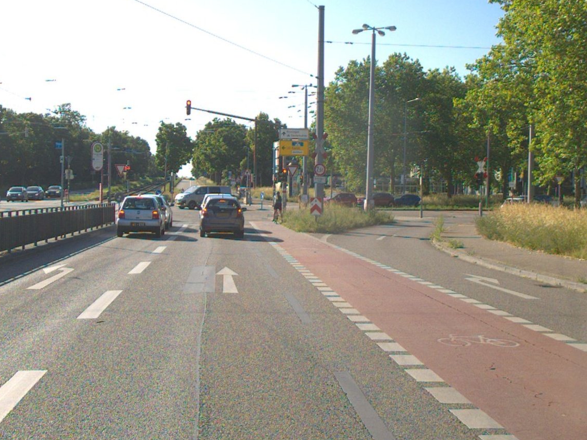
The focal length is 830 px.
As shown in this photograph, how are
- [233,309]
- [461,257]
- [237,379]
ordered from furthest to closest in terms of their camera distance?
[461,257], [233,309], [237,379]

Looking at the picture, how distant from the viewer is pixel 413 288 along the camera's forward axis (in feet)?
49.1

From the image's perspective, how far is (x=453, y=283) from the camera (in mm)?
16249

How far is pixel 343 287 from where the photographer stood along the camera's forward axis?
14.9m

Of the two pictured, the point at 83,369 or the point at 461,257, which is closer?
the point at 83,369

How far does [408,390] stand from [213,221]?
24515mm

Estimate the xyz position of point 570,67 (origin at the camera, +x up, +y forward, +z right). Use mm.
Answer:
(6036, 35376, 11523)

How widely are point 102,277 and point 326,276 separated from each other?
4513 millimetres

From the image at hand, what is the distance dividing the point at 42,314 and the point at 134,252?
39.7 ft

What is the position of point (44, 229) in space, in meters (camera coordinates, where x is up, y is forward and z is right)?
(-0.25, 22.82, -6.92)

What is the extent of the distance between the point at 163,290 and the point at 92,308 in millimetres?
2494

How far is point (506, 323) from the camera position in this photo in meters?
11.1

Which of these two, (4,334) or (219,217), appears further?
(219,217)

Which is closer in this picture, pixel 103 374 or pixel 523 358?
pixel 103 374

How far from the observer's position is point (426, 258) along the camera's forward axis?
2348cm

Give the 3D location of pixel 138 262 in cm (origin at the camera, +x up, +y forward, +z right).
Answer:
(-95, 1919, -360)

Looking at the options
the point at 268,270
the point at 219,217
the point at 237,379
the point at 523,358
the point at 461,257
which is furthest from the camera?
the point at 219,217

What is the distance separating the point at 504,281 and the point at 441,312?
543 cm

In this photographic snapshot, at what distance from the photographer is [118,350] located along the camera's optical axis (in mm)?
8272

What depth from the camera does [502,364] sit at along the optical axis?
8.21m

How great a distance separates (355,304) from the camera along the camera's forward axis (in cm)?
1252

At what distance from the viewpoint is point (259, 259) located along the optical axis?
21080 mm

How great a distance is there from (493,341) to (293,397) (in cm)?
374
